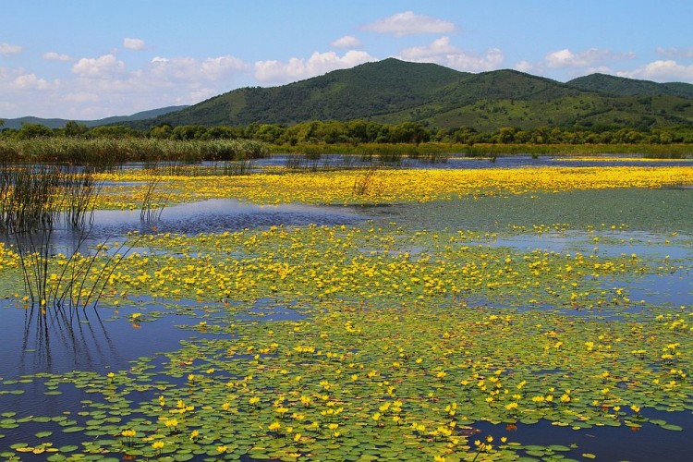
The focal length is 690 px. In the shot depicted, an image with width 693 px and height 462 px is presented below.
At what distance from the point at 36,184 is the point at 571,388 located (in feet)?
57.0

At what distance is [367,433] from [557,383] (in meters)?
2.62

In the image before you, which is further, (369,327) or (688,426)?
(369,327)

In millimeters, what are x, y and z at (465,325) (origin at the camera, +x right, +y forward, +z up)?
(1795, 10367, -1432)

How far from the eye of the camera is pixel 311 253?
16359 millimetres

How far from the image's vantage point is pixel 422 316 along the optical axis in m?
10.9

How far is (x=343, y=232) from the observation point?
20.0 m

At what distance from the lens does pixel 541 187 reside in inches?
1396

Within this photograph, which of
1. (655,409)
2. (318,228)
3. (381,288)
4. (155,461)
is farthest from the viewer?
(318,228)

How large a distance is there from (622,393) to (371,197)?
2335 centimetres

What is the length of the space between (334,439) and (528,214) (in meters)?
18.6

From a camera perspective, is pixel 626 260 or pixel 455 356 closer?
pixel 455 356

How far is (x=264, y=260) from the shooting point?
15.3 metres

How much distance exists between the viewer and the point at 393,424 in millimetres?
6875

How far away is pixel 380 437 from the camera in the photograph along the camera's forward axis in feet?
21.5

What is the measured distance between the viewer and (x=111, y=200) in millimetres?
28016

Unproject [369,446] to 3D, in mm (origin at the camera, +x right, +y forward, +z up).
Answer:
(210, 6359, -2001)

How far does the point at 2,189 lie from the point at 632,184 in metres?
30.6

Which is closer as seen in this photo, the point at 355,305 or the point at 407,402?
the point at 407,402

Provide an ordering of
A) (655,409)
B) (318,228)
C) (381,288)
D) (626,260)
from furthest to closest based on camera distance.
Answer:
(318,228)
(626,260)
(381,288)
(655,409)

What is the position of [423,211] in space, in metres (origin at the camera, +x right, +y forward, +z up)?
(2.83, 25.14, 0.73)

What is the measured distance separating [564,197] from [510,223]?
966cm

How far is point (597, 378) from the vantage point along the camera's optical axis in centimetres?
820
